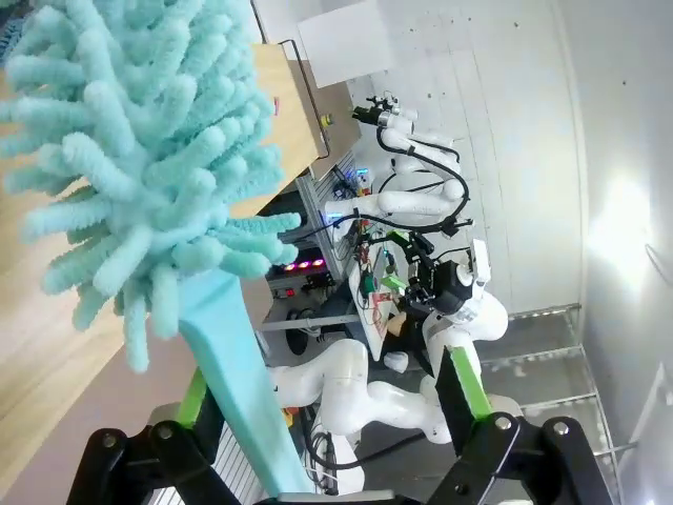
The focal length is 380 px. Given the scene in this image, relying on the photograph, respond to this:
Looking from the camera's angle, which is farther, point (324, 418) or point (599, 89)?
point (599, 89)

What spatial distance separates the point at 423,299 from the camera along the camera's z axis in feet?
2.12

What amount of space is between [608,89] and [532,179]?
4.068 feet

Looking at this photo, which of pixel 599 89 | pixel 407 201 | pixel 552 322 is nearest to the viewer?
pixel 407 201

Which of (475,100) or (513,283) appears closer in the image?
(475,100)

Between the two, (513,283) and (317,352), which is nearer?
(317,352)

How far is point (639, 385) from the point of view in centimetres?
199.6

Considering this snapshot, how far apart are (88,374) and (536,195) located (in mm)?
3671

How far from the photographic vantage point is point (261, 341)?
2392 millimetres

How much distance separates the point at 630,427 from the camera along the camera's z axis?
2.07 meters

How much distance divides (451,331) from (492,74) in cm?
287.2

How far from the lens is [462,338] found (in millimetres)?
743

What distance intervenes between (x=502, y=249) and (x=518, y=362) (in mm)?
1133

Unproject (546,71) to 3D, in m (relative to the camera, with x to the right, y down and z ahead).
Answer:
(1.748, -1.575, 2.610)

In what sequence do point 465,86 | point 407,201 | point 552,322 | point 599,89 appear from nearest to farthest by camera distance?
point 407,201 → point 599,89 → point 465,86 → point 552,322

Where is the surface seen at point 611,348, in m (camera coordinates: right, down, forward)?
(2.343, 0.780, 2.622)

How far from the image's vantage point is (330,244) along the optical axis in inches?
77.41

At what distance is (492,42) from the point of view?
2.64m

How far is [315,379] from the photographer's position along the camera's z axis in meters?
0.94

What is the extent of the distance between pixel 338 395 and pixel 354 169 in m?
1.94

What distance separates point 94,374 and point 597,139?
330.5 centimetres

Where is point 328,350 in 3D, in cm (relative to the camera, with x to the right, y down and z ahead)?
(-2.6, 24.1, 97.2)

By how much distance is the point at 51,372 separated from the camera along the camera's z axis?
163mm
